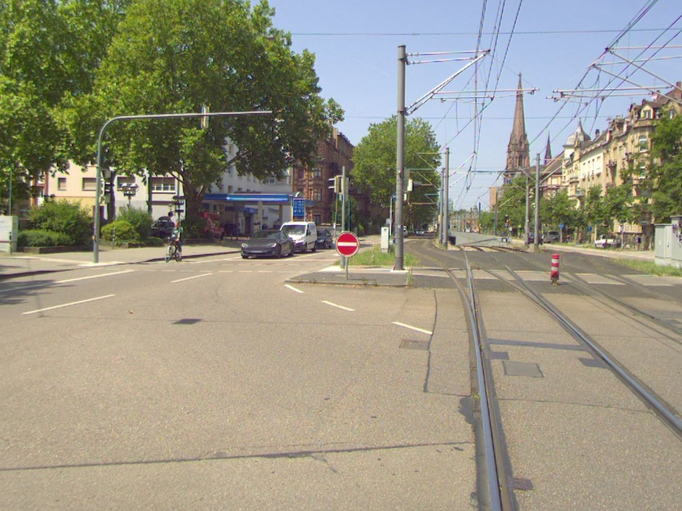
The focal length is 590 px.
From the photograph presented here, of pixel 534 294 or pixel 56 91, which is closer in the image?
pixel 534 294

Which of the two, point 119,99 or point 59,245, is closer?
point 59,245

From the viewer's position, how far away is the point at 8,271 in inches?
678

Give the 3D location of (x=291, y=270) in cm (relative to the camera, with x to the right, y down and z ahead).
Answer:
(-163, 46, 1913)

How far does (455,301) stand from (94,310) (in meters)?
7.03

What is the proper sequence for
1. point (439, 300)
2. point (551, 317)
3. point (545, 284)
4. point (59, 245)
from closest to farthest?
point (551, 317), point (439, 300), point (545, 284), point (59, 245)

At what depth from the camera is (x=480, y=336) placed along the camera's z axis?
8.47 m

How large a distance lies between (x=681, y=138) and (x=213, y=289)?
55.6 m

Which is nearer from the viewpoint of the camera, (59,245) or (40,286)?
(40,286)

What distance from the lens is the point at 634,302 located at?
497 inches

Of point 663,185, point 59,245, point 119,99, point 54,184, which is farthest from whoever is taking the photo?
point 54,184

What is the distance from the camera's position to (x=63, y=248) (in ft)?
89.6

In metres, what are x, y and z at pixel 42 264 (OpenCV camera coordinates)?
(-10.78, 0.32, 20.64)

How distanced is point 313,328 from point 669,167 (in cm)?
5714

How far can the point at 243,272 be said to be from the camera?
18383 millimetres

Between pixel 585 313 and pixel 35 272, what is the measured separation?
51.8ft

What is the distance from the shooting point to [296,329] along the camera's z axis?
8.61 meters

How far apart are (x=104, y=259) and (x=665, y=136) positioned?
57.8 meters

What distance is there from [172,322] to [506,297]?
7273 mm

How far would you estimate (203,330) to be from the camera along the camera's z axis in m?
8.59

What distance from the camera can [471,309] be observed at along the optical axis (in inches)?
448

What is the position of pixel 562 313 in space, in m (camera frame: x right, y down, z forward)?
(3.89, 0.98, 10.86)

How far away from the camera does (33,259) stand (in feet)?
74.4
